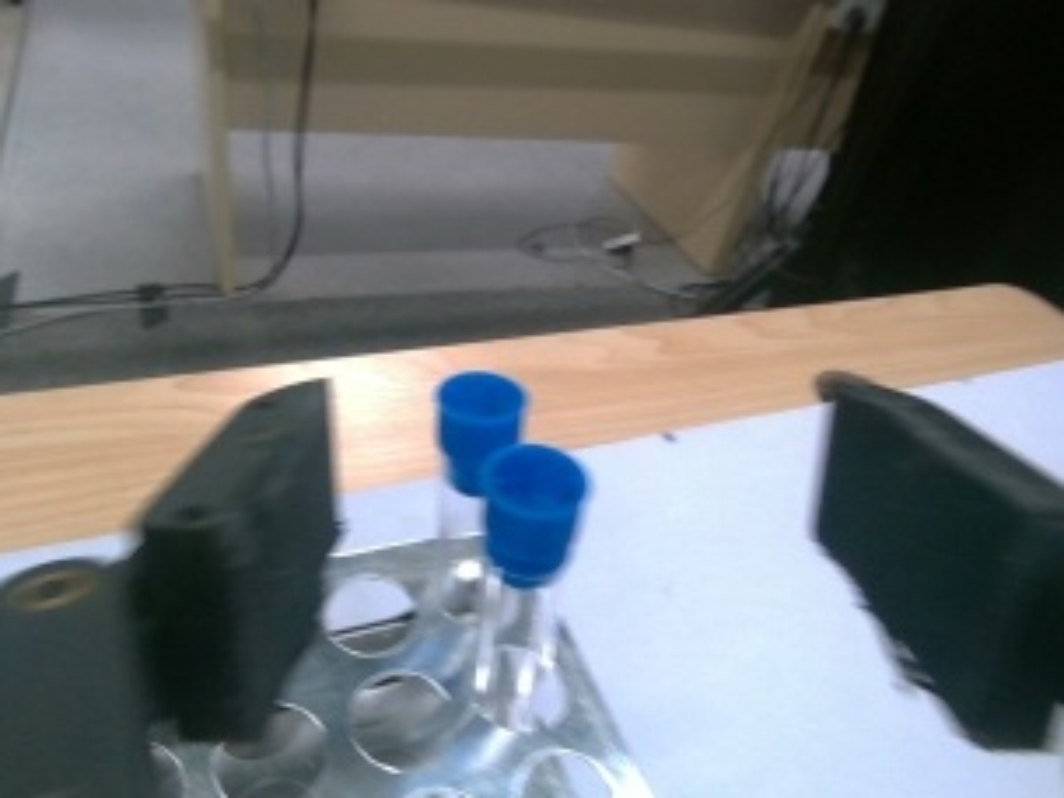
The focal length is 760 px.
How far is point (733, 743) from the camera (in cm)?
22.7
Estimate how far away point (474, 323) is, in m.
1.581
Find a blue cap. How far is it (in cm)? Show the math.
Position in the image: (533, 474)
Edges: (535, 446), (535, 586)
Apparent size = 586 − 446 = 140 px
True size ≈ 2.3 cm
Distance from the camera = focal length × true size / apparent size = 760 × 2.3 / 140 = 12.5 cm
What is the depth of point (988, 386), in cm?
41.1
